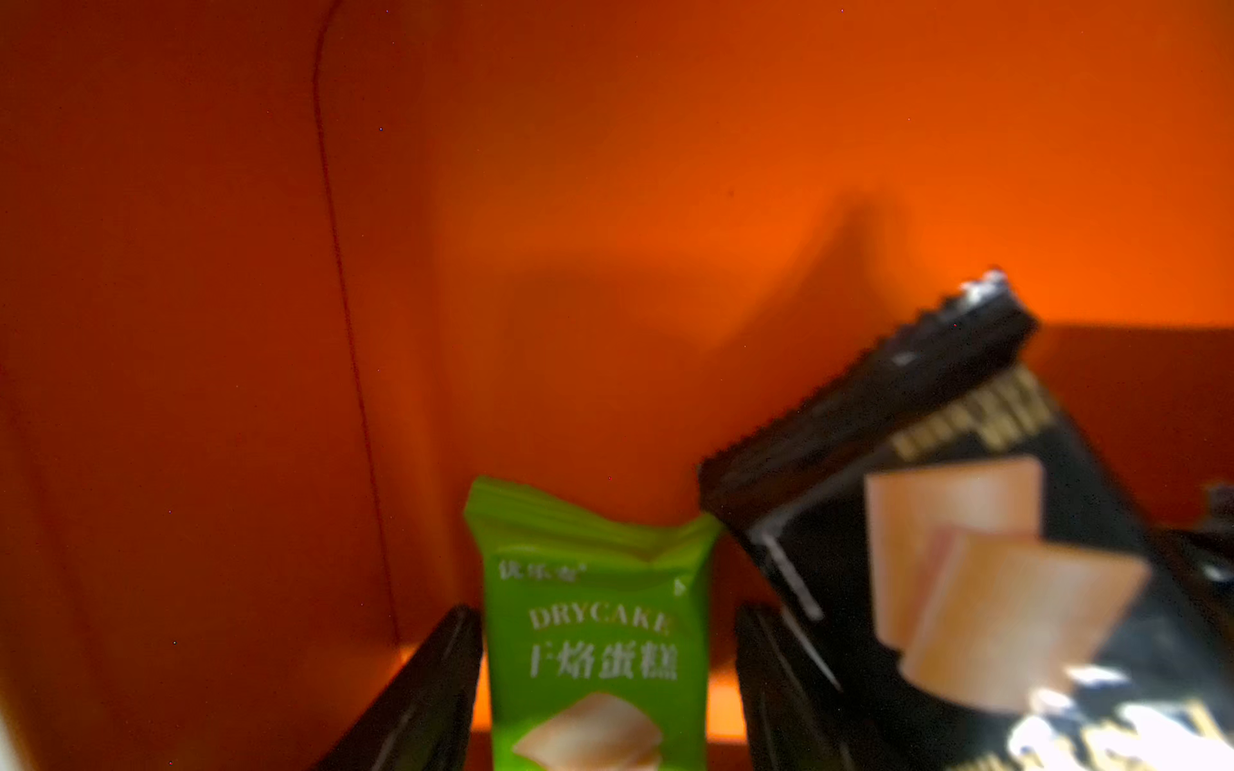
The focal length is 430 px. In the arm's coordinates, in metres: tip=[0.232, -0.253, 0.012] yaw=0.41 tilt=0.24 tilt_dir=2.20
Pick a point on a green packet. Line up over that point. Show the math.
Green packet: at (592, 666)
Spot straight below the gripper: (611, 622)
Offset right in the picture ~ -0.003 m
Offset up in the picture ~ -0.001 m
Picture right, in the arm's axes = (cos(yaw), sin(yaw)) = (cos(0.41), sin(0.41)) = (0.917, 0.399)
Picture up, in the arm's axes = (-sin(yaw), cos(yaw)) = (-0.399, 0.917)
Move = offset right * picture right + offset up * picture up = -0.003 * (0.917, 0.399) + (-0.001) * (-0.399, 0.917) = (-0.002, -0.002) m
Target = tip + move = (0.232, -0.253) + (-0.002, -0.002) = (0.230, -0.255) m
Length of the move = sqrt((-0.002)**2 + (-0.002)**2) = 0.003 m
Lined up before moving (within 0.02 m)? 0.003 < 0.02, so yes
